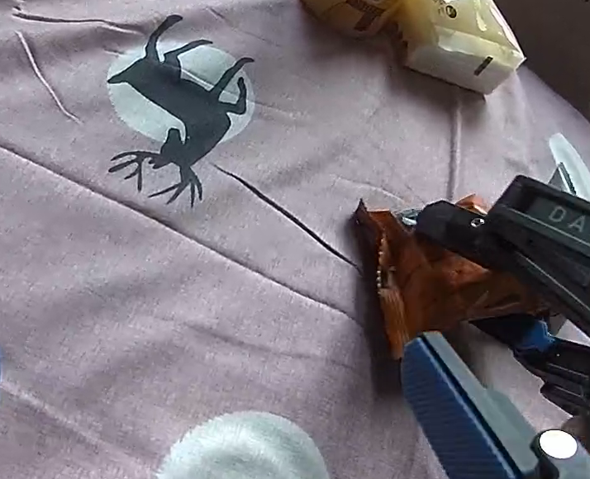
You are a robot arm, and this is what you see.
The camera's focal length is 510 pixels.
**whats closer to the camera the spot at (303, 209) or the spot at (487, 222)**
spot at (487, 222)

**Where along the depth axis is the spot at (380, 440), counting from the camera (metres)? Just the number.**
0.199

**How distant is the spot at (303, 209) from the spot at (52, 189) (metres)? Just the number.**
0.113

**Is the spot at (460, 382) at less than 0.19 m from the camera?**
Yes

**Give an estimate of the distance between the spot at (460, 382) and the spot at (86, 118). I need it in metres. Just the number.**
0.174

